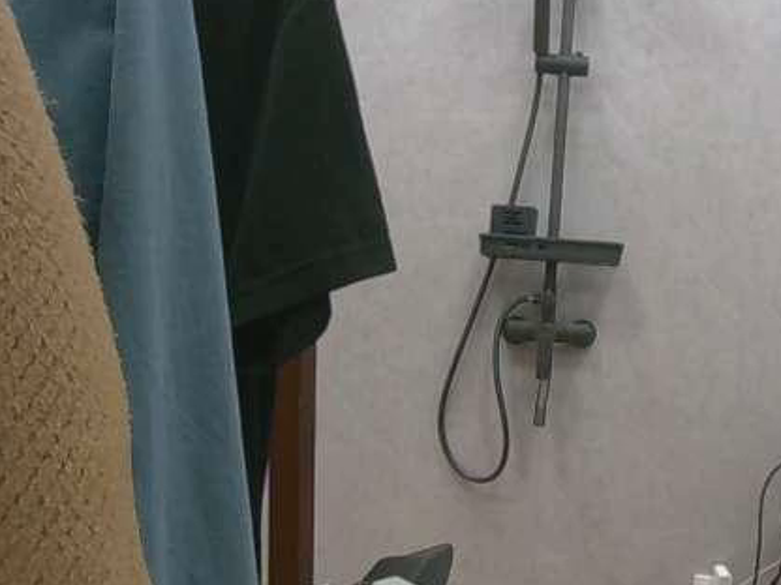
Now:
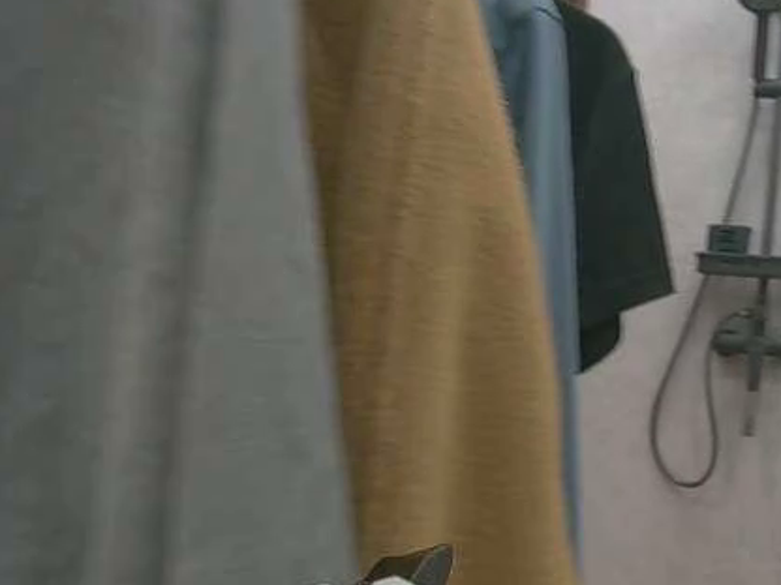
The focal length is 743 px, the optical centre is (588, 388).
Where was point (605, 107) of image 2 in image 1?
[288, 41]
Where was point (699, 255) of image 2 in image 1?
[483, 238]
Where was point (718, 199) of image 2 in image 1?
[502, 179]
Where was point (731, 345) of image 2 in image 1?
[520, 332]
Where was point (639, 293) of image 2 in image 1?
[351, 270]
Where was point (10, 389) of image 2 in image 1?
out of view
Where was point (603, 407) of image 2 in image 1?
[386, 401]
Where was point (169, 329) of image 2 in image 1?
out of view
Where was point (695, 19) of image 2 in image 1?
out of view
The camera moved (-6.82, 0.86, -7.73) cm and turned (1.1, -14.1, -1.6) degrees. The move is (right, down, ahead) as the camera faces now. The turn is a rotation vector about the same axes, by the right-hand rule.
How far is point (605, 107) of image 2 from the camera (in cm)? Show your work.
In image 1: (288, 41)
Lens distortion: small
Without the rotation = (288, 41) rotated by (-1.1, 14.1, 1.6) degrees = (495, 74)
Parallax in x = 495 - 605 = -110 px
Pixels from centre = 495 - 588 = -93 px
Depth = (focal length * move right - pixels from centre * move ahead) / parallax = (743 * (-6.82) - (-93) * (-7.73)) / (-110) = (-5067.26 - 718.89) / (-110) = -5786.15 / (-110) = 52.6 cm
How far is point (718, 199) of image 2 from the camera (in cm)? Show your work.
In image 1: (502, 179)
Lens distortion: small
Without the rotation = (502, 179) rotated by (-1.1, 14.1, 1.6) degrees = (691, 194)
Parallax in x = 691 - 718 = -27 px
Pixels from centre = 691 - 588 = 103 px
Depth = (focal length * move right - pixels from centre * move ahead) / parallax = (743 * (-6.82) - 103 * (-7.73)) / (-27) = (-5067.26 - (-796.19)) / (-27) = -4271.07 / (-27) = 158.2 cm
